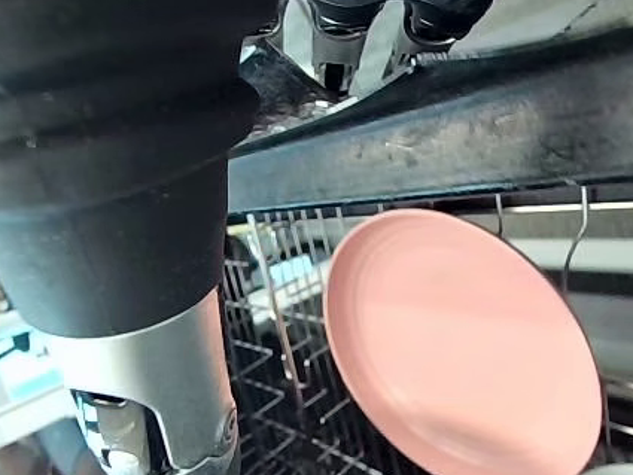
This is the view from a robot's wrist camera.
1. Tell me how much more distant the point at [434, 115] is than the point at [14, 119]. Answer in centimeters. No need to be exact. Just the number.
7
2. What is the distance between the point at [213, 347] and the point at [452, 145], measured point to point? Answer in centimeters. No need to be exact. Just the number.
8
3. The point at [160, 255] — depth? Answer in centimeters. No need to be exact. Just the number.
6
